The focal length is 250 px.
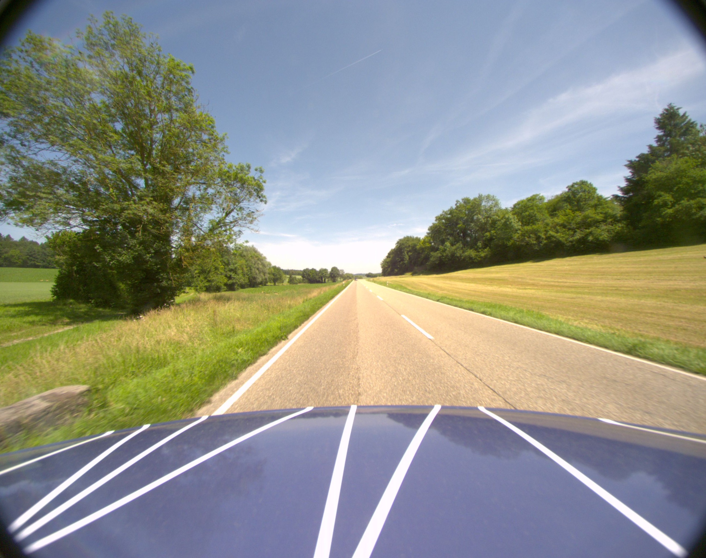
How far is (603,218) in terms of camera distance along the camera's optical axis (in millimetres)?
50624

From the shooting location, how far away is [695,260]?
25351 mm

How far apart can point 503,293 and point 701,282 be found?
1209 cm

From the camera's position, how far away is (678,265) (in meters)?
23.8

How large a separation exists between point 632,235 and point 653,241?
119 inches

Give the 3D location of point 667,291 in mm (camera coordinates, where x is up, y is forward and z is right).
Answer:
(-626, 16786, 21194)

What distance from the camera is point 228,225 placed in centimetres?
2616

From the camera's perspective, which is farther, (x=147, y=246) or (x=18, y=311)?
(x=18, y=311)

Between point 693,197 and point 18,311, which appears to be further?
point 693,197

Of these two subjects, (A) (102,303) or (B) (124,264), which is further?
(A) (102,303)

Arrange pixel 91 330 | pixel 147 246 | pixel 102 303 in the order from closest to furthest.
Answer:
pixel 91 330, pixel 147 246, pixel 102 303

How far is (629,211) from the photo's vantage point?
51.7 meters

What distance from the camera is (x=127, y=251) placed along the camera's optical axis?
17.4m

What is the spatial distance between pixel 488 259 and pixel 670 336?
72.8 metres

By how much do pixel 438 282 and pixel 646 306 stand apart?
30669 mm

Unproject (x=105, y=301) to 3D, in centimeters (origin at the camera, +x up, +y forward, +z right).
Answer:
(-202, 2516, -2526)

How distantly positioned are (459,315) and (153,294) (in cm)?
2206

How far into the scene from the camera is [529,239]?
61511 millimetres

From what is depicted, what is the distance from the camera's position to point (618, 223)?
50080 mm

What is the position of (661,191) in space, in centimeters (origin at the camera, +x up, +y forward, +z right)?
(1486, 4095, 5073)

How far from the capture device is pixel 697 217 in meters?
37.6

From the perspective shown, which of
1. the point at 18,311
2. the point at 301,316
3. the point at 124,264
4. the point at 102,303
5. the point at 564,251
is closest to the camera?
the point at 301,316

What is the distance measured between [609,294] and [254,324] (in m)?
24.1
